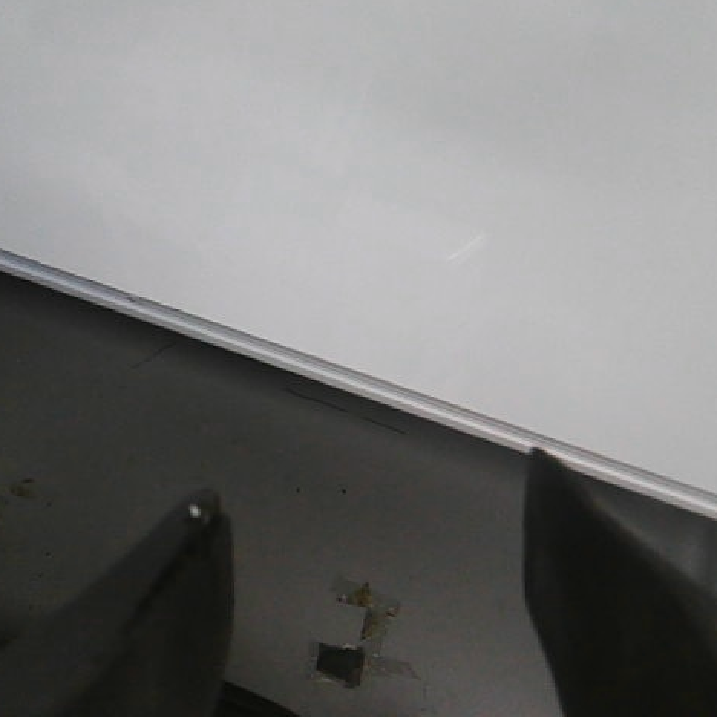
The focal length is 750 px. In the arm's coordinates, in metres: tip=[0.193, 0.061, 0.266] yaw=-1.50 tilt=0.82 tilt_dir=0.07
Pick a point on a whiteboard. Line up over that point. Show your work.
Whiteboard: pixel (547, 210)
Spot straight below the gripper: (388, 688)
Gap right in the picture: about 0.083 m
Gap up in the picture: about 0.196 m
Picture right, in the arm's axes = (cos(yaw), sin(yaw)) = (cos(-1.50), sin(-1.50)) = (0.071, -0.997)
Picture up, in the arm's axes = (-sin(yaw), cos(yaw)) = (0.997, 0.071)
Move = gap right * picture right + gap up * picture up = 0.083 * (0.071, -0.997) + 0.196 * (0.997, 0.071) = (0.201, -0.069) m
New position = tip + move = (0.193, 0.061) + (0.201, -0.069) = (0.394, -0.008) m
Length of the move = sqrt(0.201^2 + (-0.069)^2) = 0.213 m
Lined up before the move (within 0.02 m)? 0.213 >= 0.02, so no
